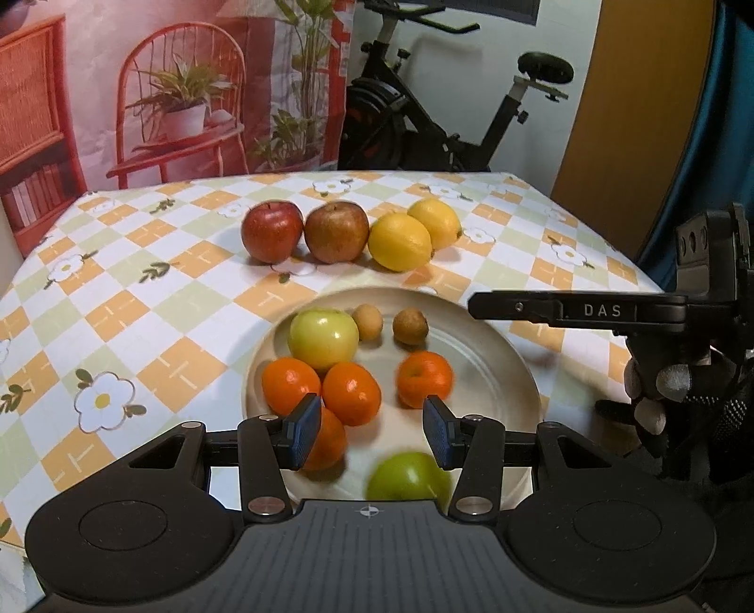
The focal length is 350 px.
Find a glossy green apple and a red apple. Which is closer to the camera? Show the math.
Glossy green apple: at (323, 337), depth ≈ 22.6 cm
Red apple: at (273, 226), depth ≈ 30.9 cm
Comparison: 22.6 < 30.9
Closer to the camera: glossy green apple
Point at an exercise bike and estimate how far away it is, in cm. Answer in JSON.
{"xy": [378, 139], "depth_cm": 135.0}
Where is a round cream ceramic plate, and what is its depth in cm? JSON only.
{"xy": [495, 386], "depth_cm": 25.3}
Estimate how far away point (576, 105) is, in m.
1.057
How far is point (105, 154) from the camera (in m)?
0.597
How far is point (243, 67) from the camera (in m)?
0.794
